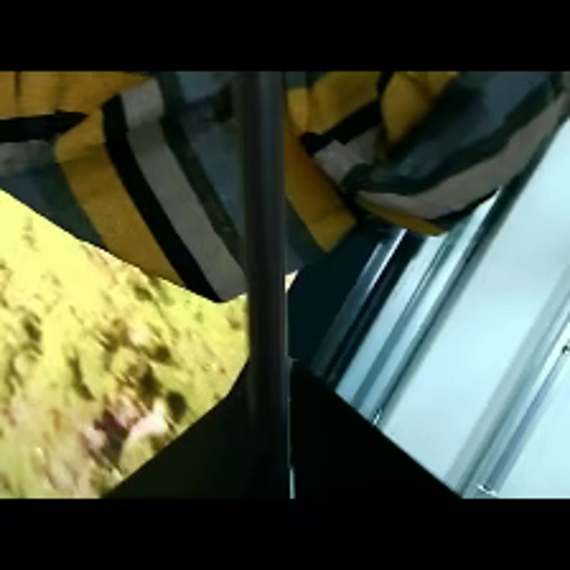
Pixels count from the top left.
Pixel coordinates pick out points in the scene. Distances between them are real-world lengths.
Can you measure the spot at pixel <472, 319> to the spot at pixel <556, 225>? Round it. Answer in a sentence.
=> The Euclidean distance from the spot at pixel <472, 319> to the spot at pixel <556, 225> measures 4 inches.
From this vantage point, how far off is the spot at pixel <568, 138>? Round it. Answer in a sentence.
=> The camera's distance to the spot at pixel <568, 138> comes out to 17 inches.
Tell me the distance from the viewpoint to the spot at pixel <568, 202>. Round it. Answer in a sentence.
=> The picture puts the spot at pixel <568, 202> at a depth of 17 inches.
Measure the spot at pixel <568, 138> to the spot at pixel <372, 375>, straight line. Round it. Answer in a sentence.
=> As the crow flies, the spot at pixel <568, 138> to the spot at pixel <372, 375> is 8 inches.
Quick one: depth of the spot at pixel <472, 319>? Round it. Tell me briefly.
=> The spot at pixel <472, 319> sits 17 inches from the camera.
So how far away from us is the spot at pixel <525, 240> in this picture? Round it. Answer in a sentence.
=> Looking through the camera, the spot at pixel <525, 240> is about 17 inches away.
